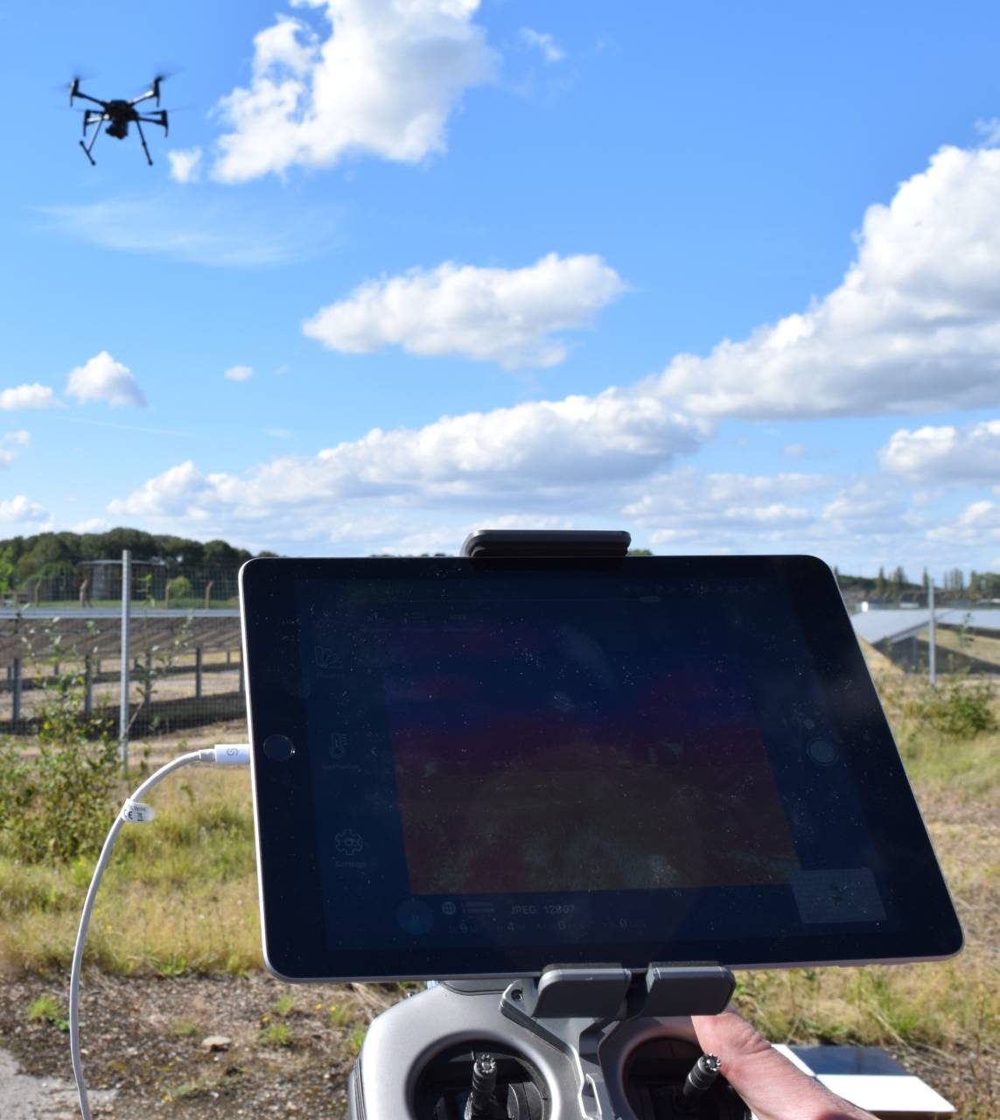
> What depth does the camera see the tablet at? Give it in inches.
25.3
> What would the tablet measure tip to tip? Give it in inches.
9.4
